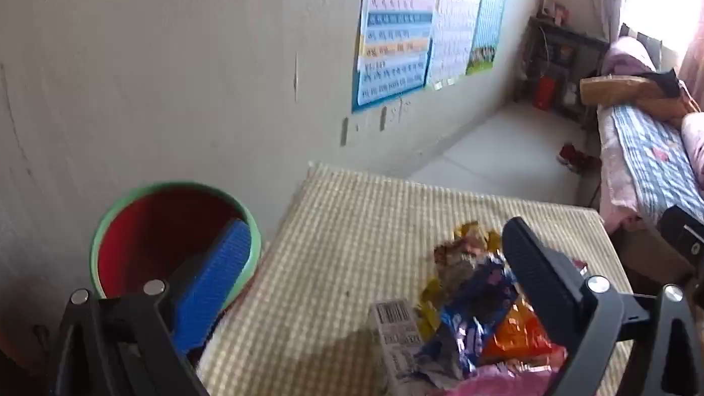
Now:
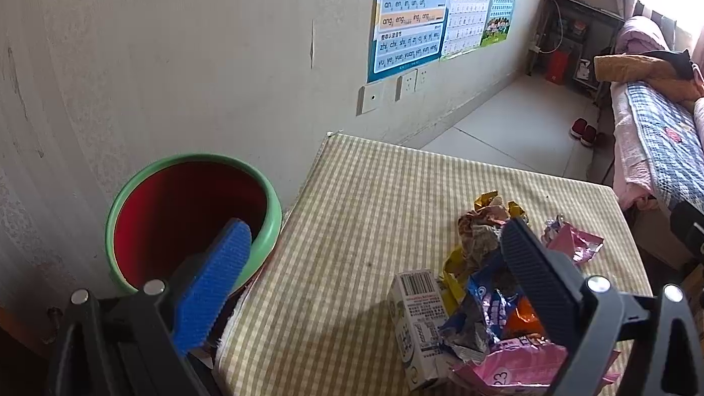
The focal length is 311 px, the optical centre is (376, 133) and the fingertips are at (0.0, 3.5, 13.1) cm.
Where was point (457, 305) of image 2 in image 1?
[433, 333]
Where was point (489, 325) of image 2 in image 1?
[464, 354]
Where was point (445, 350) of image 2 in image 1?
[420, 378]
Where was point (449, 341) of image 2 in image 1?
[424, 368]
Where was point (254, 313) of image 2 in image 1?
[233, 339]
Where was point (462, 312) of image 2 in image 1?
[438, 340]
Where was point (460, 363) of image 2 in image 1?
[435, 390]
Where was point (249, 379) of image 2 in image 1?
out of view
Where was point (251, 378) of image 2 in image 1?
out of view
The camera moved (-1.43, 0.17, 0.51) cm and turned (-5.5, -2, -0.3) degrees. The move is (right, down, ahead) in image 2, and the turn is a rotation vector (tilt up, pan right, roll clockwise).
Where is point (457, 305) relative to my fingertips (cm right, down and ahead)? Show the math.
In image 1: (433, 333)
Lens distortion: too large to triangulate
Estimated depth ≈ 25.6 cm
Right of the camera ≈ 7.7 cm
Down from the camera ≈ 16.3 cm
Offset = (right, down, depth) − fingertips = (7.7, 16.3, 25.6) − (0.0, 3.5, 13.1) = (7.7, 12.8, 12.5) cm
Would the fingertips close on that exact spot? no
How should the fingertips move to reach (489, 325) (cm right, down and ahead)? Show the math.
In image 1: (464, 354)
Lens distortion: too large to triangulate
Estimated depth ≈ 19.4 cm
Right of the camera ≈ 8.7 cm
Down from the camera ≈ 14.8 cm
Offset = (right, down, depth) − fingertips = (8.7, 14.8, 19.4) − (0.0, 3.5, 13.1) = (8.7, 11.3, 6.3) cm
Would the fingertips close on that exact spot? no
